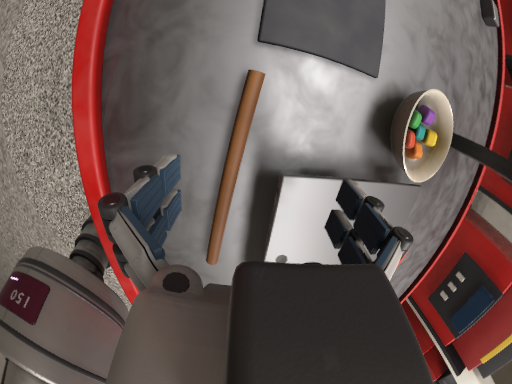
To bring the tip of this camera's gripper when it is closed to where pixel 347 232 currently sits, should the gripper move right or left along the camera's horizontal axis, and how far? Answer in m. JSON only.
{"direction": "right", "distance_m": 0.064}

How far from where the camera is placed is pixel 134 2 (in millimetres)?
117

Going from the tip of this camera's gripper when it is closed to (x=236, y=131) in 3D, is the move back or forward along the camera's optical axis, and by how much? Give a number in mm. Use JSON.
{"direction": "forward", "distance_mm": 49}

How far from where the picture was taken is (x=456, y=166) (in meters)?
0.32

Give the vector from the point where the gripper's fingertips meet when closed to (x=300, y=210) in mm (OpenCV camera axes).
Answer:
(46, 18, 70)

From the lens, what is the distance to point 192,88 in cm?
18.2

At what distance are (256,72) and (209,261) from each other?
25.2 cm

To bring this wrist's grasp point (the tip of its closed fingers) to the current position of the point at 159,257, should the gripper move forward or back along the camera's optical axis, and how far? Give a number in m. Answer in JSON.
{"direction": "back", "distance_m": 0.089}

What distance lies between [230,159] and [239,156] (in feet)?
0.03

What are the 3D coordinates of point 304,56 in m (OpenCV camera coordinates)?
(0.053, -0.149, 0.183)

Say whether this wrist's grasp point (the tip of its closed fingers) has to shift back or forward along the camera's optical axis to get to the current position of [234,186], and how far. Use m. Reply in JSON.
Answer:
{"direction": "forward", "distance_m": 0.081}

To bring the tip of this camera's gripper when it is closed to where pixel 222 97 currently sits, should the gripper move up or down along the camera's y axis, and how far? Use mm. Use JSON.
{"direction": "up", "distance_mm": 101}

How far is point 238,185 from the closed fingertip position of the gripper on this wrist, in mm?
100

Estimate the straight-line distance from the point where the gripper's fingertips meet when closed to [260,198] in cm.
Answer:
11.1

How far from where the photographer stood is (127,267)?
0.272 ft

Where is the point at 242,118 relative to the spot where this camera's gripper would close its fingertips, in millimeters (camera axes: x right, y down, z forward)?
(-17, -75, 42)

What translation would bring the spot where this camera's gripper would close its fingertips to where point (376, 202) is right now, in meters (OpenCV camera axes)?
(0.075, 0.005, -0.036)

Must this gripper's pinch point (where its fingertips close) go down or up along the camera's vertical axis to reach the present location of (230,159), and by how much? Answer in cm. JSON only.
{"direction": "up", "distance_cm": 3.7}

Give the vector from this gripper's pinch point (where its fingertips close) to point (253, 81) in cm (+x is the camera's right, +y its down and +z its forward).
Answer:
(-0.6, -10.9, 2.5)
